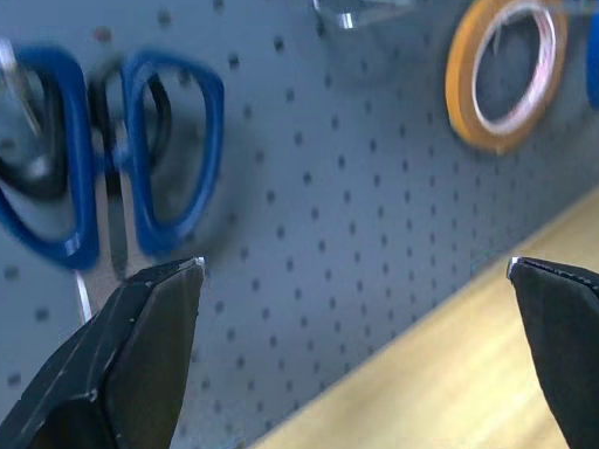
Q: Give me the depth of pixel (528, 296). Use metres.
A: 0.097 m
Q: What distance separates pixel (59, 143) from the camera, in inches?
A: 6.4 in
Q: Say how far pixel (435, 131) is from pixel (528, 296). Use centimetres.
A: 21.2 cm
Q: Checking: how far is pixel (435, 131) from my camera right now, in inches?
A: 11.5 in
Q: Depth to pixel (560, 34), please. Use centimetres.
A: 30.8 cm
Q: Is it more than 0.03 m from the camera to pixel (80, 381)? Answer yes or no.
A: yes
